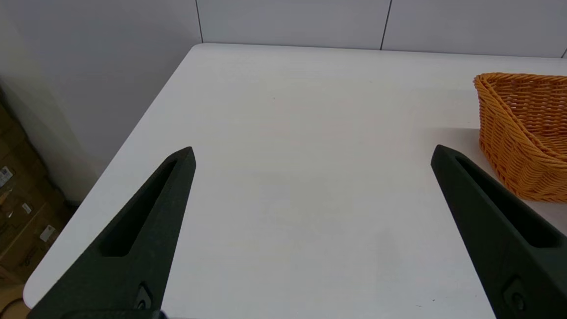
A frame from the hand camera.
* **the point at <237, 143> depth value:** 45 centimeters.
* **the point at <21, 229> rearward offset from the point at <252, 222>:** 45 centimeters.
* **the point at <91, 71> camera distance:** 74 centimeters.
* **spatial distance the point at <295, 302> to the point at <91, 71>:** 72 centimeters.
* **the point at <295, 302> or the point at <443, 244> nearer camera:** The point at <295, 302>.
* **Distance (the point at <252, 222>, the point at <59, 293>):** 29 centimeters.
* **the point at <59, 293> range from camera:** 6 centimeters.
